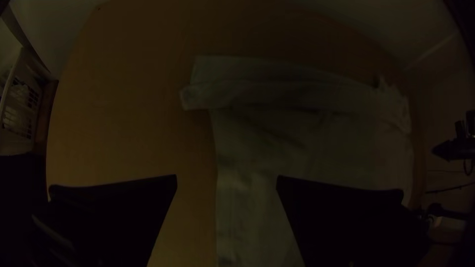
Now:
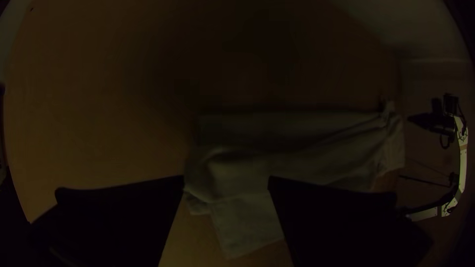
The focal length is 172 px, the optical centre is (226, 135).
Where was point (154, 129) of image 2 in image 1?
[171, 64]
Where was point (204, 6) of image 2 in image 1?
[207, 14]
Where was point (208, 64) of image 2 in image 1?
[208, 38]
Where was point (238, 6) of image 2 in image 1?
[228, 14]
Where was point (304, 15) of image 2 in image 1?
[278, 17]
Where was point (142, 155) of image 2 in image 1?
[160, 76]
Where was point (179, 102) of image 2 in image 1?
[188, 53]
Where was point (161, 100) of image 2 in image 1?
[178, 52]
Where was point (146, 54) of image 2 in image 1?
[173, 33]
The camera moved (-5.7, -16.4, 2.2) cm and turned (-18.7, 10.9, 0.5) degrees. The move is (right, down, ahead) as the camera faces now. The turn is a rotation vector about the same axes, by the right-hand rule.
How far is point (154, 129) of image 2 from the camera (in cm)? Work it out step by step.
Match in image 1: (171, 64)
Lens distortion: too large to triangulate
Depth by eye ≈ 14.1 cm
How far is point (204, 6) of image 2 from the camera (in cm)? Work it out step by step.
Match in image 1: (207, 14)
Lens distortion: too large to triangulate
Depth by eye ≈ 14.6 cm
